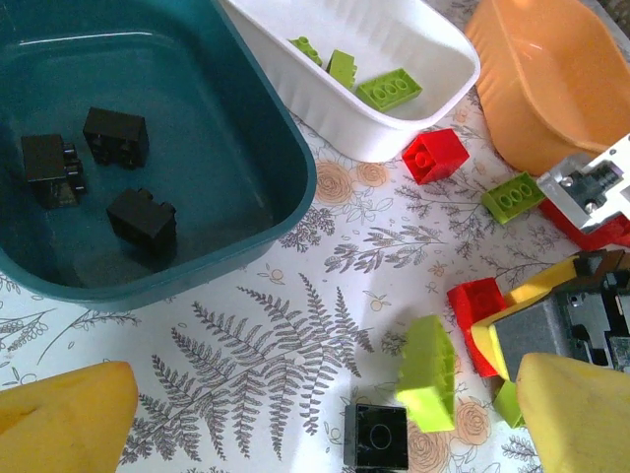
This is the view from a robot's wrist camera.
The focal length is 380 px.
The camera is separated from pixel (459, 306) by 27.5 centimeters.
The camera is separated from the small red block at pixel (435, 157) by 31.1 centimeters.
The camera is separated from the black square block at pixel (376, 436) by 21.1 centimeters.
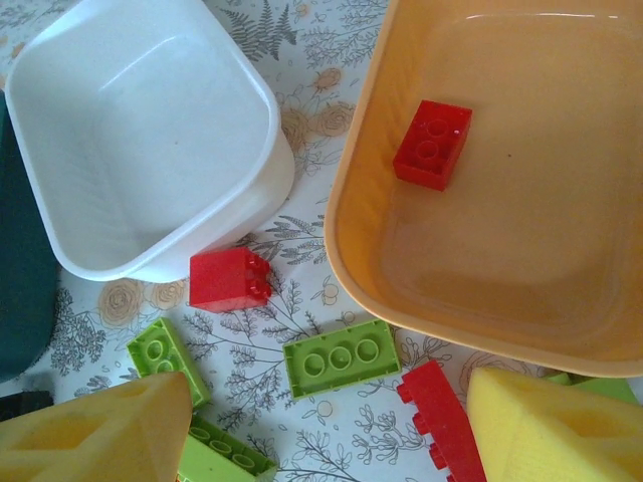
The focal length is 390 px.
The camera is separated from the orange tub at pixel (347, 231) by 20.4 centimeters.
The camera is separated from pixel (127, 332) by 27.9 centimeters.
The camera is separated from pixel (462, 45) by 27.2 centimeters.
